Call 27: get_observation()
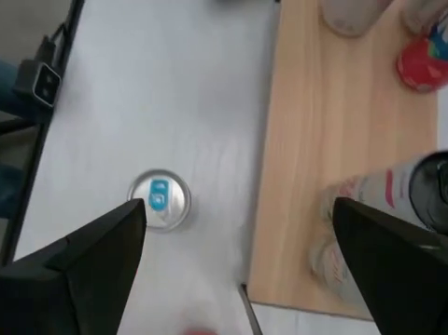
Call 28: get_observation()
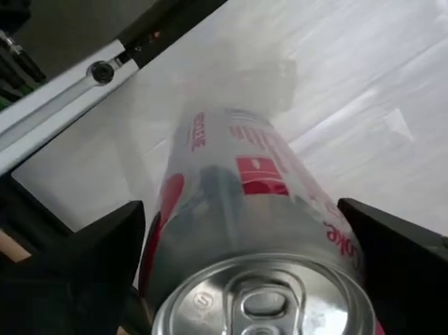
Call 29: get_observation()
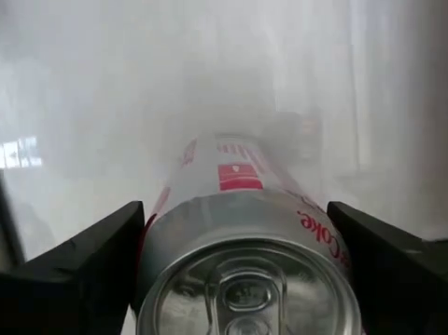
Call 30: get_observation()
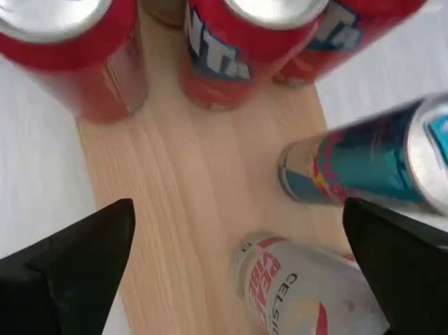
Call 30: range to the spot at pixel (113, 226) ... 8 centimetres
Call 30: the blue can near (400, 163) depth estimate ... 12 centimetres
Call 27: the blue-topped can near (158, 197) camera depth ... 24 centimetres
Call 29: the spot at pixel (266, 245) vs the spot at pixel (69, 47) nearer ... the spot at pixel (266, 245)
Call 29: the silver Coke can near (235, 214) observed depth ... 8 centimetres
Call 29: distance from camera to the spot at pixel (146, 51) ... 18 centimetres
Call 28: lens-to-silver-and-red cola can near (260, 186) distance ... 8 centimetres
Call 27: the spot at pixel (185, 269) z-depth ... 36 centimetres
